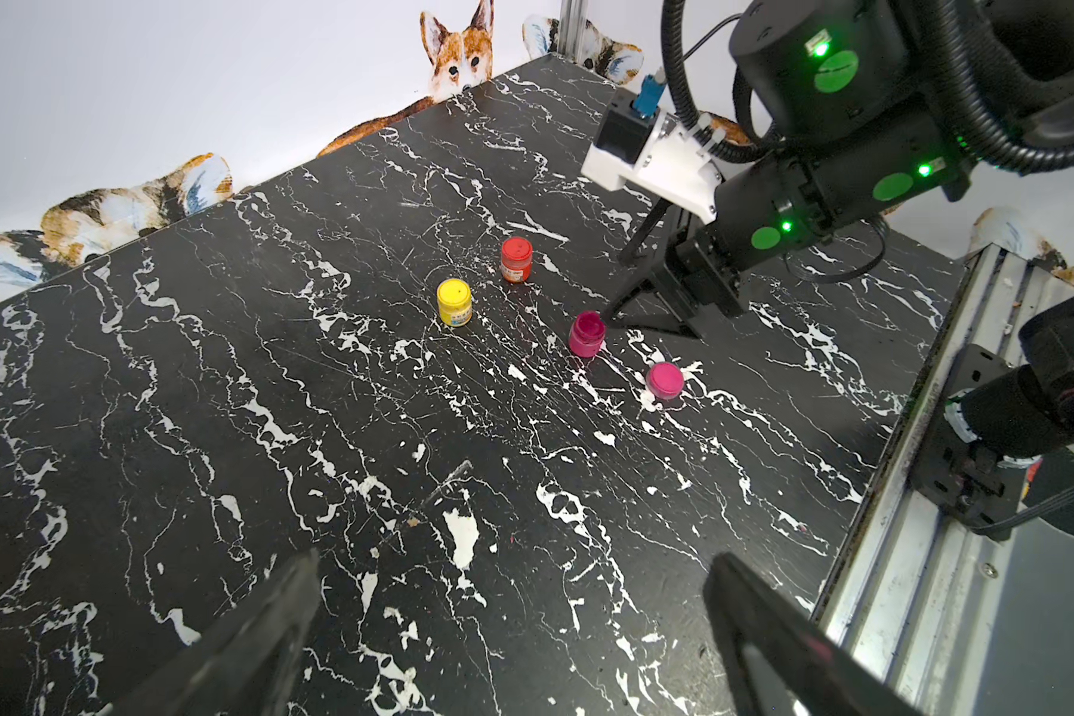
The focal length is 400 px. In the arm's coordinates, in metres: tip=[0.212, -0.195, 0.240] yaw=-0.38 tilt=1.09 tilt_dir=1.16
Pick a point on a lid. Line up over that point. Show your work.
Lid: at (518, 249)
Going straight down, the gripper lands at: (497, 626)
Gap right in the picture ≈ 0.014 m
Gap up in the picture ≈ 0.313 m
Picture right, in the arm's axes = (cos(yaw), sin(yaw)) = (cos(-0.38), sin(-0.38)) = (0.929, -0.371)
Picture up, in the arm's axes = (-sin(yaw), cos(yaw)) = (0.371, 0.929)
Move = gap right × picture right + gap up × picture up = 0.014 × (0.929, -0.371) + 0.313 × (0.371, 0.929) = (0.129, 0.286) m
New position = tip + move = (0.212, -0.195) + (0.129, 0.286) = (0.341, 0.091) m
Distance to move = √(0.129² + 0.286²) = 0.314 m
Lined up before the move (within 0.02 m)? 0.314 ≥ 0.02, so no
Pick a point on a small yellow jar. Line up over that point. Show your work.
Small yellow jar: at (454, 294)
Going straight down, the gripper lands at: (497, 626)
Gap right in the picture ≈ -0.049 m
Gap up in the picture ≈ 0.254 m
Picture right, in the arm's axes = (cos(yaw), sin(yaw)) = (cos(-0.38), sin(-0.38)) = (0.929, -0.371)
Picture up, in the arm's axes = (-sin(yaw), cos(yaw)) = (0.371, 0.929)
Move = gap right × picture right + gap up × picture up = -0.049 × (0.929, -0.371) + 0.254 × (0.371, 0.929) = (0.049, 0.254) m
New position = tip + move = (0.212, -0.195) + (0.049, 0.254) = (0.261, 0.059) m
Distance to move = √(0.049² + 0.254²) = 0.259 m
Lined up before the move (within 0.02 m)? 0.259 ≥ 0.02, so no
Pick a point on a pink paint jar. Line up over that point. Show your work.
Pink paint jar: at (665, 376)
Going straight down, the gripper lands at: (497, 626)
Gap right in the picture ≈ 0.156 m
Gap up in the picture ≈ 0.188 m
Picture right, in the arm's axes = (cos(yaw), sin(yaw)) = (cos(-0.38), sin(-0.38)) = (0.929, -0.371)
Picture up, in the arm's axes = (-sin(yaw), cos(yaw)) = (0.371, 0.929)
Move = gap right × picture right + gap up × picture up = 0.156 × (0.929, -0.371) + 0.188 × (0.371, 0.929) = (0.215, 0.117) m
New position = tip + move = (0.212, -0.195) + (0.215, 0.117) = (0.427, -0.078) m
Distance to move = √(0.215² + 0.117²) = 0.245 m
Lined up before the move (within 0.02 m)? 0.245 ≥ 0.02, so no
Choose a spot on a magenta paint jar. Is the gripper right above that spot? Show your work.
Magenta paint jar: at (585, 339)
Going straight down, the gripper lands at: (497, 626)
Gap right in the picture ≈ 0.079 m
Gap up in the picture ≈ 0.216 m
Picture right, in the arm's axes = (cos(yaw), sin(yaw)) = (cos(-0.38), sin(-0.38)) = (0.929, -0.371)
Picture up, in the arm's axes = (-sin(yaw), cos(yaw)) = (0.371, 0.929)
Move = gap right × picture right + gap up × picture up = 0.079 × (0.929, -0.371) + 0.216 × (0.371, 0.929) = (0.154, 0.171) m
New position = tip + move = (0.212, -0.195) + (0.154, 0.171) = (0.366, -0.024) m
Distance to move = √(0.154² + 0.171²) = 0.230 m
Lined up (within 0.02 m)? 0.230 ≥ 0.02, so no
